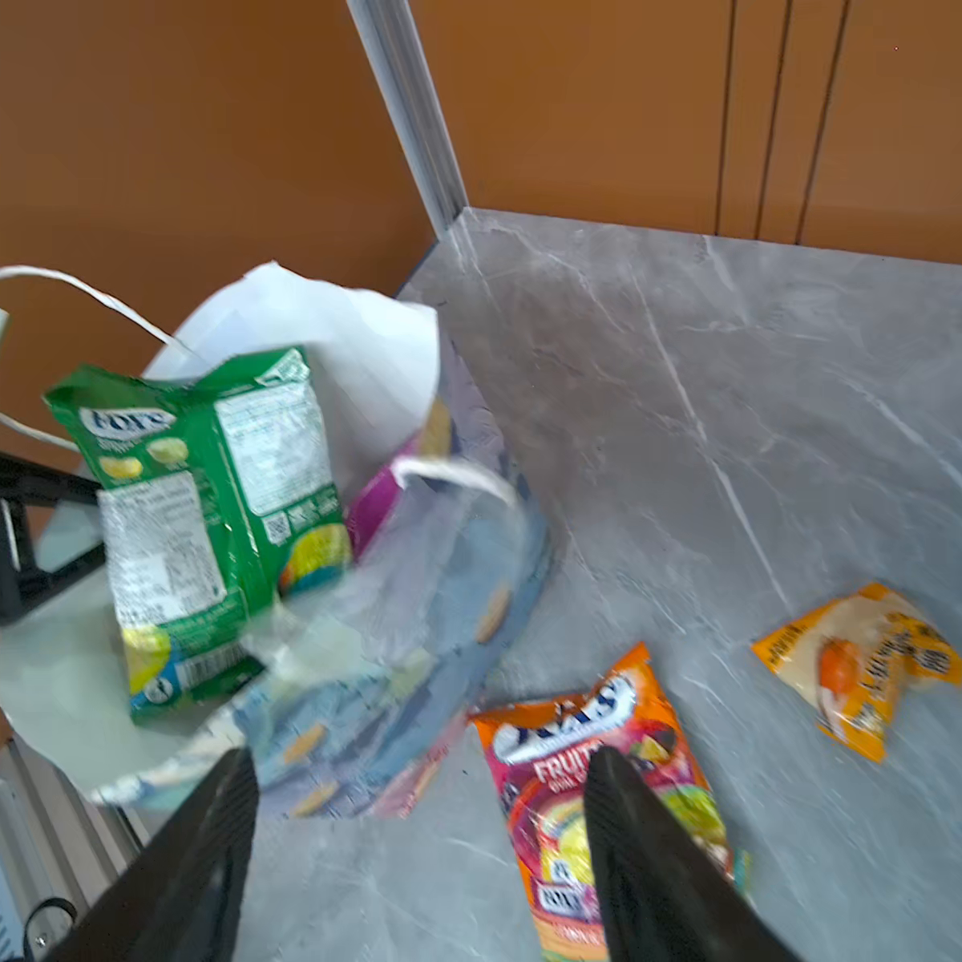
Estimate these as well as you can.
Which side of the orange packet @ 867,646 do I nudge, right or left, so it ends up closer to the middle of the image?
right

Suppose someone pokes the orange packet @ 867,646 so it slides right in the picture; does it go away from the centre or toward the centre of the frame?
away from the centre

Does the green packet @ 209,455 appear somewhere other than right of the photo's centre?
yes

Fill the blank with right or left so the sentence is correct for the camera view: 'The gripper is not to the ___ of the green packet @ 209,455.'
left

